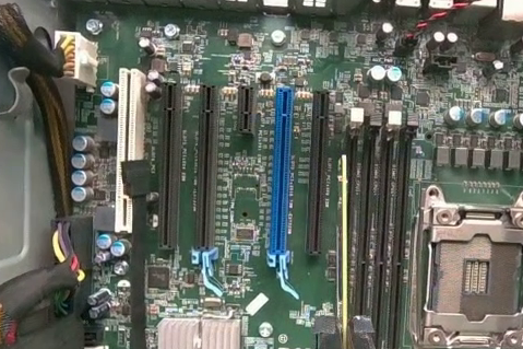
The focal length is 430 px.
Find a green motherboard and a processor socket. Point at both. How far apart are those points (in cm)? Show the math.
Green motherboard: at (216, 55), depth ≈ 23.9 cm
Processor socket: at (476, 253), depth ≈ 24.9 cm
Difference in the image plane ≈ 18.6 cm
Depth difference = 24.9 - 23.9 = 1.0 cm
Total distance = √(difference in the image plane² + depth difference²) = √(18.6² + 1.0²) = 18.6 cm
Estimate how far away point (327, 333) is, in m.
0.141
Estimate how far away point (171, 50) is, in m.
0.237
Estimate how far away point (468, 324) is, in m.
0.249
